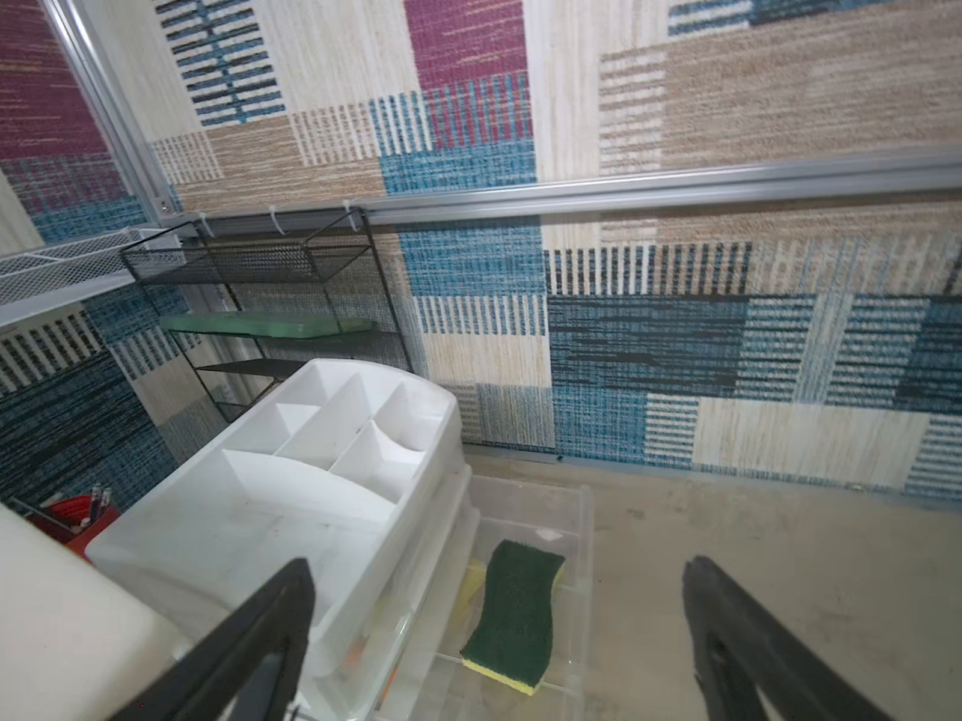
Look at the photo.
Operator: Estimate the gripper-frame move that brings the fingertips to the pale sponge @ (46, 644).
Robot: Left: 166 millimetres, down: 66 millimetres, forward: 25 millimetres.
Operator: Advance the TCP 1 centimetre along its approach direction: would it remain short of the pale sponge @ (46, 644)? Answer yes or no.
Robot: Yes.
